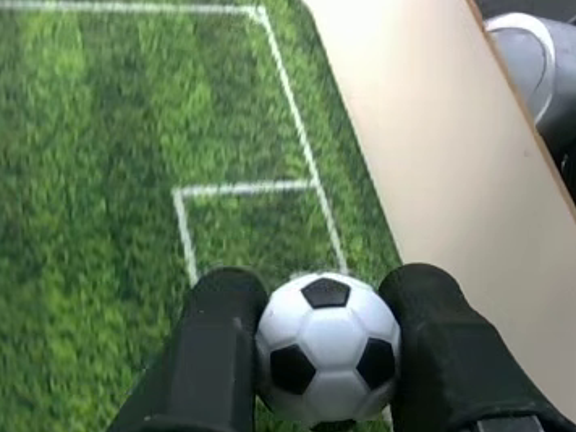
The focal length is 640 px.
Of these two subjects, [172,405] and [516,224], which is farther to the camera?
[516,224]

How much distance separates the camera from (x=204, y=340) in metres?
0.073

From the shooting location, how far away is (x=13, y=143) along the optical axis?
0.125m

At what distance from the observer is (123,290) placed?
0.113m

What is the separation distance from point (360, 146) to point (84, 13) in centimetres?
6.8

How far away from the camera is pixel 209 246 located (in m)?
0.121

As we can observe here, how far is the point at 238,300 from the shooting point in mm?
86

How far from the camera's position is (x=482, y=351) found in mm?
72

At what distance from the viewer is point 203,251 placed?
0.121m

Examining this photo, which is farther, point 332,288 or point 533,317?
point 533,317

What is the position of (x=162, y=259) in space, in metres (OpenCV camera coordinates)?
(-0.023, 0.008, 0.118)

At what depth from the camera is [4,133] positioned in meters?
0.125

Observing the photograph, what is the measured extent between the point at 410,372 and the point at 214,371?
0.086 feet

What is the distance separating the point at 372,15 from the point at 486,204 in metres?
0.059

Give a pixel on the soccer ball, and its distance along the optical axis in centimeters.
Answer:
[327,351], 8.1 centimeters

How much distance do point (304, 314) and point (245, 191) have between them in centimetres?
5.1

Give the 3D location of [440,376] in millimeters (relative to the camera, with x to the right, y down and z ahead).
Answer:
(16, 17, 69)
